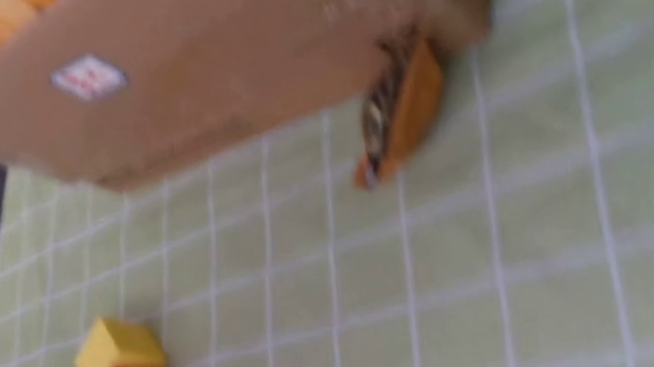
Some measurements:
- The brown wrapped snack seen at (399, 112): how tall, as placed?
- Its top is 3.6 cm up.
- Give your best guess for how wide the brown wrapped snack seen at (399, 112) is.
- Maybe 3.4 cm.
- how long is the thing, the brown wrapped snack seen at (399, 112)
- I'd say 7.8 cm.
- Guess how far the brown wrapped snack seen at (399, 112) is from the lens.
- Somewhere near 36.5 cm.
